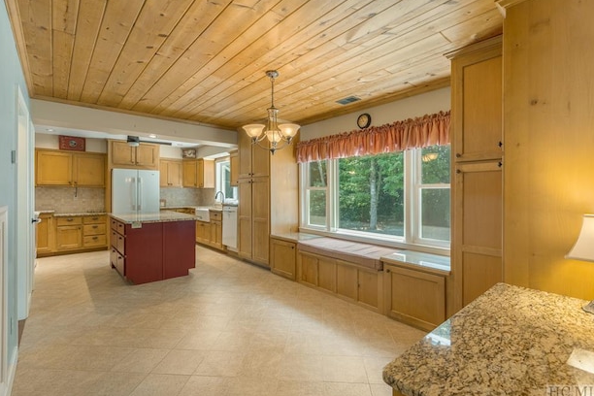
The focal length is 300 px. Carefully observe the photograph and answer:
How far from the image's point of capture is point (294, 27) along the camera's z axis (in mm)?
2031

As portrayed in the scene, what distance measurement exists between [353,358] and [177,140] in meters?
4.01

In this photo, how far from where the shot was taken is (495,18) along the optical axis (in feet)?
6.33

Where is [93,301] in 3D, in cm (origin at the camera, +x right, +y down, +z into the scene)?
(-232, 118, 347)

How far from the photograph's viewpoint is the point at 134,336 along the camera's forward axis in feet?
8.67

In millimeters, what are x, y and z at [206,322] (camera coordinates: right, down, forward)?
(-874, 1200, 2920)

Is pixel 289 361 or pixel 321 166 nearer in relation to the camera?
pixel 289 361

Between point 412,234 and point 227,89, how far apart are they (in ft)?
8.61

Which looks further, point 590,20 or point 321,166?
point 321,166

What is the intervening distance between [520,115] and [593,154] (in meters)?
0.39

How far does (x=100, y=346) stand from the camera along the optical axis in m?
2.48

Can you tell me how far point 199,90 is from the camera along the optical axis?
3341 millimetres

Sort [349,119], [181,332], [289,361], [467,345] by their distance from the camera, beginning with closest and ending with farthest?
1. [467,345]
2. [289,361]
3. [181,332]
4. [349,119]

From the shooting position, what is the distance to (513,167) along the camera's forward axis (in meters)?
1.73

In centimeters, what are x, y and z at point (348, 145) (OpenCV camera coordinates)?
(69, -70, 395)

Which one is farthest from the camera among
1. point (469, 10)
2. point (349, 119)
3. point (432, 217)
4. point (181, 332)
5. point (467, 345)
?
point (349, 119)

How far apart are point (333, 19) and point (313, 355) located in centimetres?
241

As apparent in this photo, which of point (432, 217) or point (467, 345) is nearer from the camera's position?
point (467, 345)

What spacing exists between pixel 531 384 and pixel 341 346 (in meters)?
1.85

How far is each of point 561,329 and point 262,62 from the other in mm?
2562

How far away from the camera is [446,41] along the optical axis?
2215 millimetres

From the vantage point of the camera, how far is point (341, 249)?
3.54 metres

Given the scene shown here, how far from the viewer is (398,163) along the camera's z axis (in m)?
3.60
